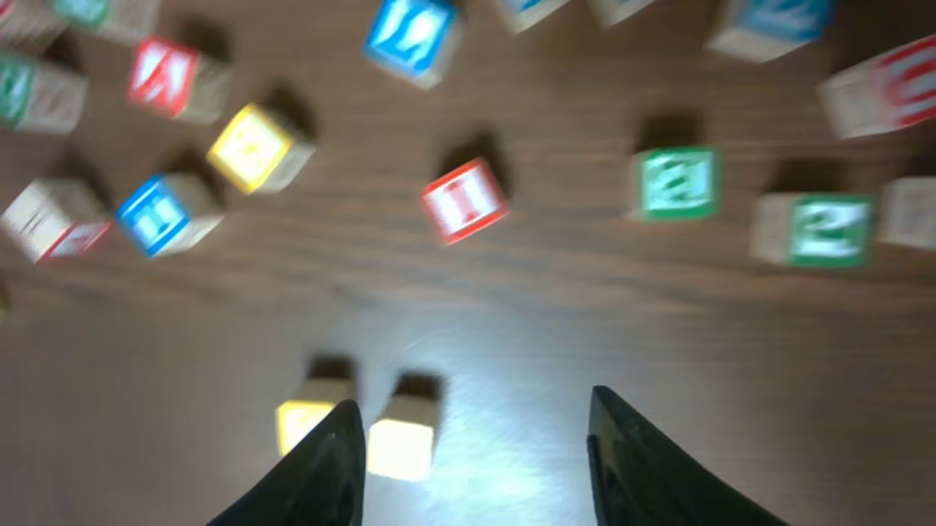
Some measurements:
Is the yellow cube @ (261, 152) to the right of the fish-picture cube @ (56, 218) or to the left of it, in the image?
Right
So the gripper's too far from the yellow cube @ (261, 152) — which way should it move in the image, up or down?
Up
